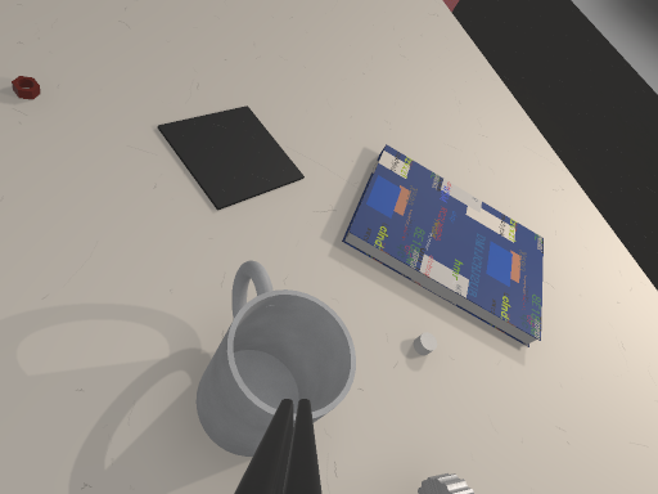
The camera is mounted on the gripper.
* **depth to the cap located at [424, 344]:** 375 millimeters
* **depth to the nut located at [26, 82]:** 370 millimeters
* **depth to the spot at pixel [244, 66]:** 495 millimeters
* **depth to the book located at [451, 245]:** 446 millimeters
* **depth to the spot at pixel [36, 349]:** 276 millimeters
